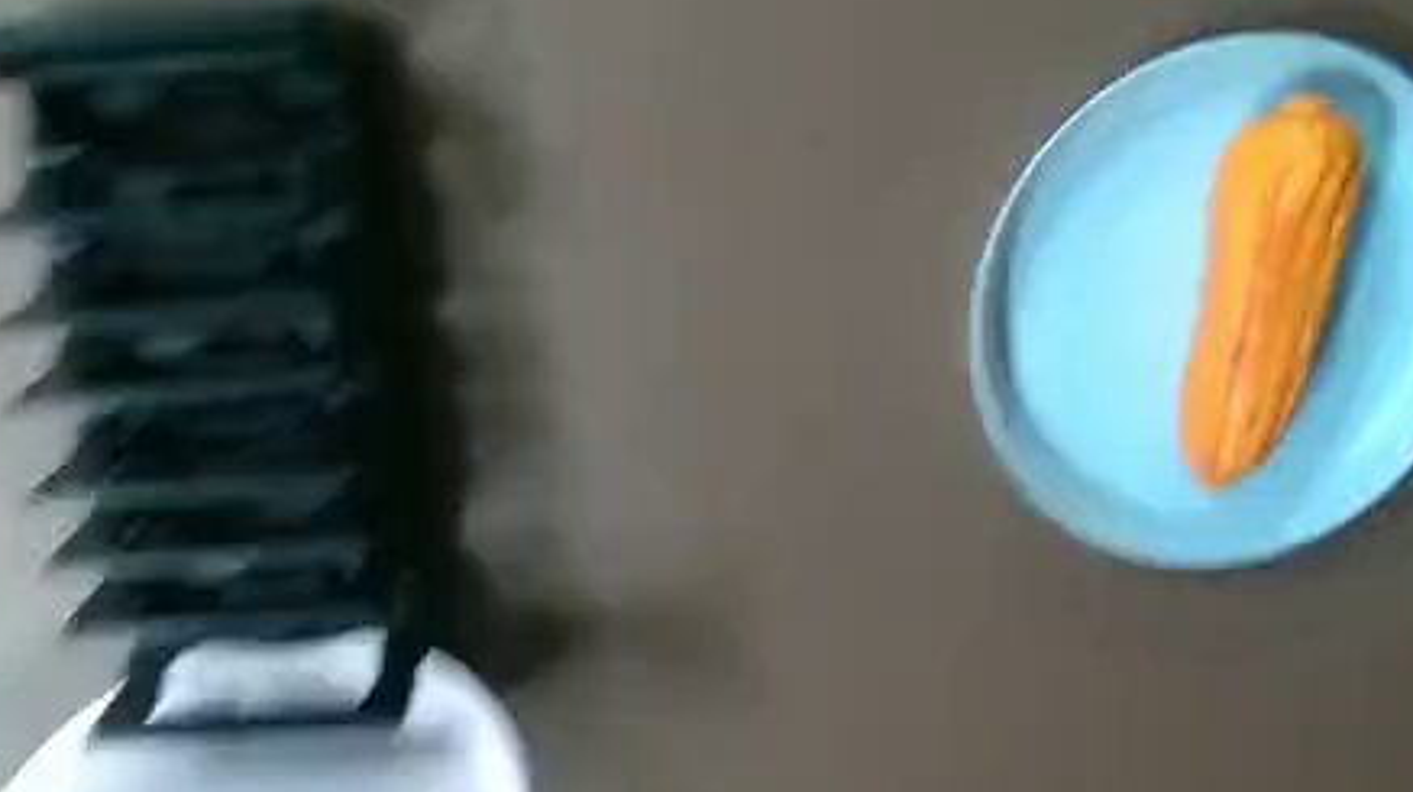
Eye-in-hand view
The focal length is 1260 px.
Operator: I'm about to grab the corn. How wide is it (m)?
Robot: approx. 0.043 m
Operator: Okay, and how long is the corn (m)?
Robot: approx. 0.134 m
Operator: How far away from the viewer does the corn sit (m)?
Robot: approx. 0.412 m
